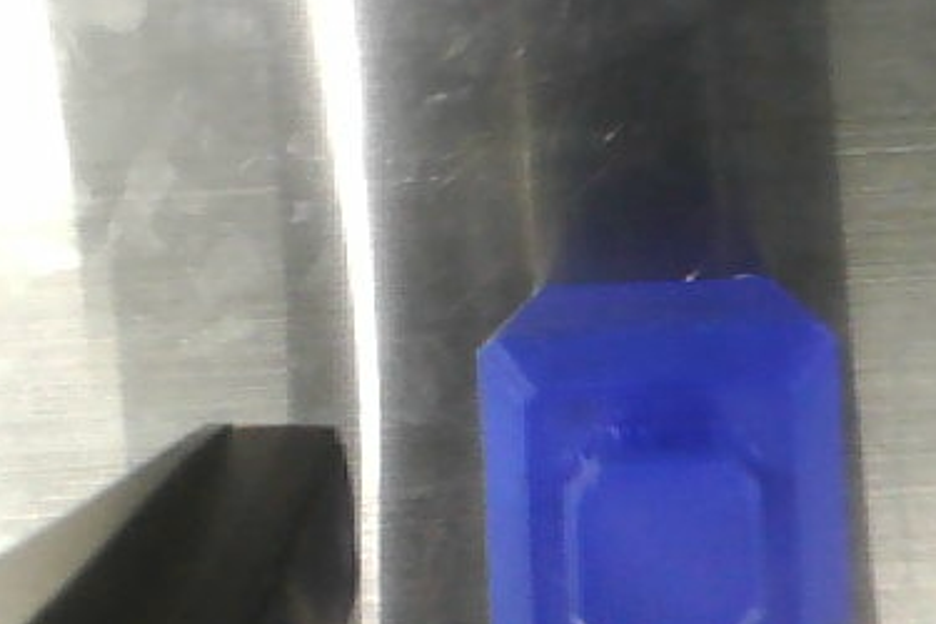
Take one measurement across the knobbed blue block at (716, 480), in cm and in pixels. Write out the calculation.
Real size ≈ 4.3 cm
Opposite edges: (487, 491), (843, 474)
Apparent size = √((843 - 487)² + (491 - 474)²) = 356 px
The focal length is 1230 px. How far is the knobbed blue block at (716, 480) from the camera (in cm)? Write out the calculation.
Distance from the camera = focal length × real size / apparent size = 1230 × 4.3 / 356 = 14.9 cm
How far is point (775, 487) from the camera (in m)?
0.146
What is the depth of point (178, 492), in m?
0.104
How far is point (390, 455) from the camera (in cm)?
21.8
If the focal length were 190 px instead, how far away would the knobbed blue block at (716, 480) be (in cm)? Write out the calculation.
Distance from the camera = focal length × real size / apparent size = 190 × 4.3 / 356 = 2.3 cm
